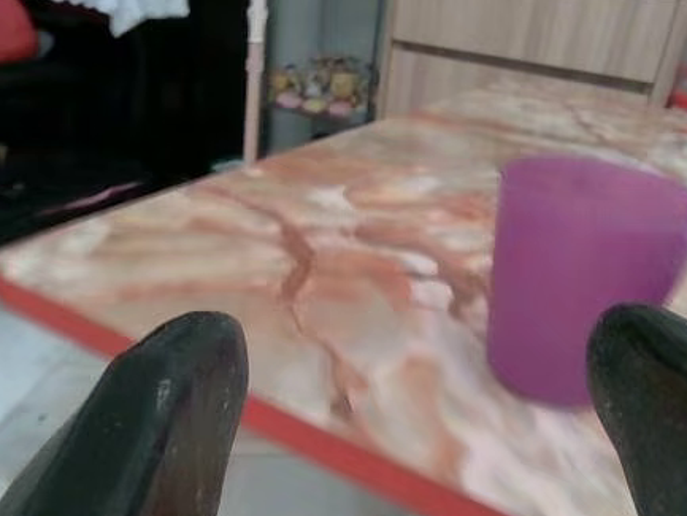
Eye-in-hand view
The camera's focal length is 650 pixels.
Need depth of pixel (368, 184) from the camera.
(a) 274 mm (b) 462 mm
b
Depth to the purple cup at (581, 277), please.
(a) 429 mm (b) 205 mm
b
depth from camera for pixel (110, 348)
(a) 135 mm (b) 262 mm
b
Please compute the straight-line distance between pixel (335, 261) and the purple cup at (581, 277).
(a) 94 mm (b) 157 mm
b
Is pixel (587, 115) located more distant from the camera compared to pixel (140, 448)?
(a) Yes (b) No
a
Determine whether pixel (562, 469) or pixel (335, 261) is closer to the camera.
(a) pixel (335, 261) (b) pixel (562, 469)
b
Any idea how far pixel (110, 348) is from pixel (562, 469)?
(a) 87 mm (b) 362 mm (c) 177 mm
c
What depth would a depth sensor at the camera report for pixel (467, 426)?
(a) 227 mm (b) 365 mm
a
